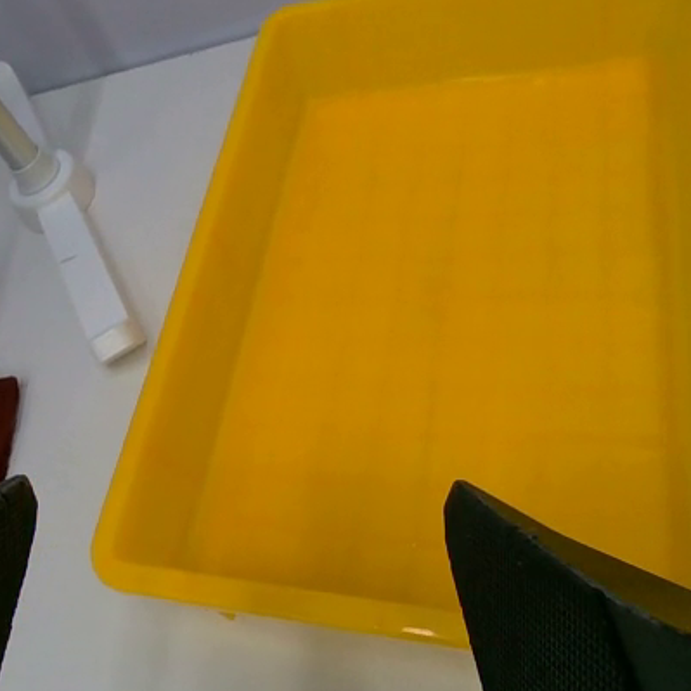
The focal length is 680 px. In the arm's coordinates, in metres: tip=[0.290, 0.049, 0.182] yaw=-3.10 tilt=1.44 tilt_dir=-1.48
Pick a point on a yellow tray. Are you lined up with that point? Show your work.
Yellow tray: at (477, 265)
Going straight down, the gripper lands at: (345, 618)
Error right in the image ≈ 0.073 m
Error up in the image ≈ 0.191 m
Image right, in the arm's axes = (cos(yaw), sin(yaw)) = (cos(-3.10), sin(-3.10)) = (-0.999, -0.042)
Image up, in the arm's axes = (-sin(yaw), cos(yaw)) = (0.042, -0.999)
Move = error right · image right + error up · image up = 0.073 · (-0.999, -0.042) + 0.191 · (0.042, -0.999) = (-0.065, -0.194) m
New position = tip + move = (0.290, 0.049) + (-0.065, -0.194) = (0.225, -0.145) m
Length of the move = √((-0.065)² + (-0.194)²) = 0.205 m
Lined up (within 0.02 m)? 0.205 ≥ 0.02, so no
